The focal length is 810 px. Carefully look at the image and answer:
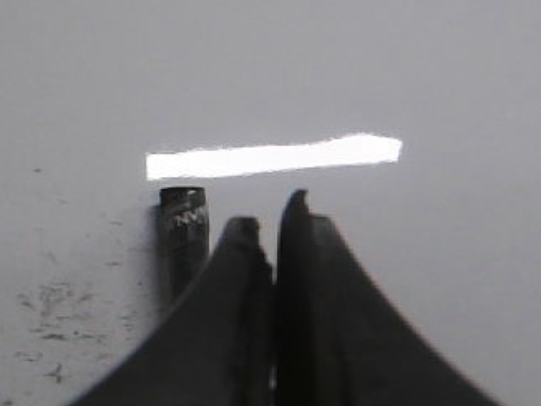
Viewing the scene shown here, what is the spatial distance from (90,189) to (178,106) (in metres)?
0.057

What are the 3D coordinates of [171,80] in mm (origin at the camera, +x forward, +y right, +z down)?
(394, -48, -60)

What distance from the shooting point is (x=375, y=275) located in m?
0.417

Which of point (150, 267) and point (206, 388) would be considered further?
point (150, 267)

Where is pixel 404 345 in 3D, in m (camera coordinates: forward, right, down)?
(0.085, 0.013, 0.014)

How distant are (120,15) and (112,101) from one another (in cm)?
4.2

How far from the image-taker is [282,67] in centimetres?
40.5

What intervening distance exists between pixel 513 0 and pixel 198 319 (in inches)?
15.07

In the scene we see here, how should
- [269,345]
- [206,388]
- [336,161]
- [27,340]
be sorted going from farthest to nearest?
1. [336,161]
2. [27,340]
3. [269,345]
4. [206,388]

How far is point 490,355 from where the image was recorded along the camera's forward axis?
1.400 feet

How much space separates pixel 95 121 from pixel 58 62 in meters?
0.033

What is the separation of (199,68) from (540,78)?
0.183 m

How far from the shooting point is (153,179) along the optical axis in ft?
1.285

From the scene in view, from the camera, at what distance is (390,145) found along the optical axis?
0.417 meters

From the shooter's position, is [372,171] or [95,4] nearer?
[95,4]

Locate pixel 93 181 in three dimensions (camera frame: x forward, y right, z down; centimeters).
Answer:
(38.5, -8.3, -1.0)

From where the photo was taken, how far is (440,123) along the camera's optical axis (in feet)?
1.384

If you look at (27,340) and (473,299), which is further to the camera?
(473,299)

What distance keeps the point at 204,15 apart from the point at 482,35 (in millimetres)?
148

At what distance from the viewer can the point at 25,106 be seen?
14.88 inches

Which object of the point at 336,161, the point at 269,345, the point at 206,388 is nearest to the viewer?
the point at 206,388

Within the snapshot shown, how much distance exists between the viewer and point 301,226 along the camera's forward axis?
0.370 feet

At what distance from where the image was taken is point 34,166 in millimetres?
379
